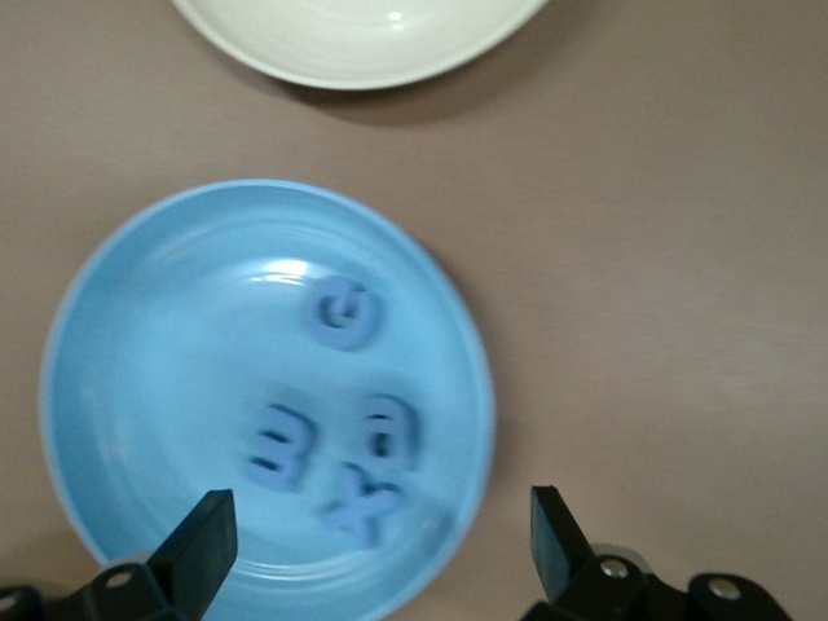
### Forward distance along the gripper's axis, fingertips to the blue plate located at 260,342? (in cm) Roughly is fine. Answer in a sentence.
Along the gripper's pointing direction, the blue plate located at 260,342 lies ahead of the fingertips by 8 centimeters.

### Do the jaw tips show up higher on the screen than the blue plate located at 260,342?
No.

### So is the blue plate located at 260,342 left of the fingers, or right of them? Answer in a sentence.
To line up with the blue plate located at 260,342, the gripper must shift left.

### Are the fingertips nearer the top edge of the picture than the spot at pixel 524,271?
No.

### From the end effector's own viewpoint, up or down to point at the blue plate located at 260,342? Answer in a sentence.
To point straight at the blue plate located at 260,342, the robot's hand shifts in its camera picture up.

